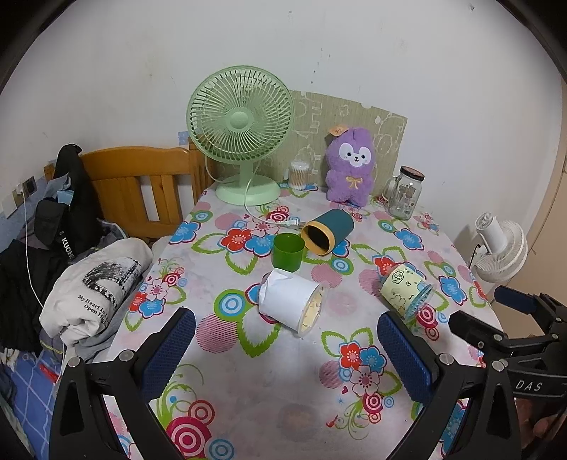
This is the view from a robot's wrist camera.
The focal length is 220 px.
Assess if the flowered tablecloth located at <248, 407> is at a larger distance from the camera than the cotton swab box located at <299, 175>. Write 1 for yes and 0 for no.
0
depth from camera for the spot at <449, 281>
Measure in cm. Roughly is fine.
38 centimeters
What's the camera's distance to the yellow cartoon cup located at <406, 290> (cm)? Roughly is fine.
28 centimeters
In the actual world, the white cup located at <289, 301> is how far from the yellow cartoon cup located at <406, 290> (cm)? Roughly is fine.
17 centimeters
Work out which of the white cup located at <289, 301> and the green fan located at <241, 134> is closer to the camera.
the white cup
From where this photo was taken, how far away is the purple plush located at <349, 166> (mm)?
529 millimeters
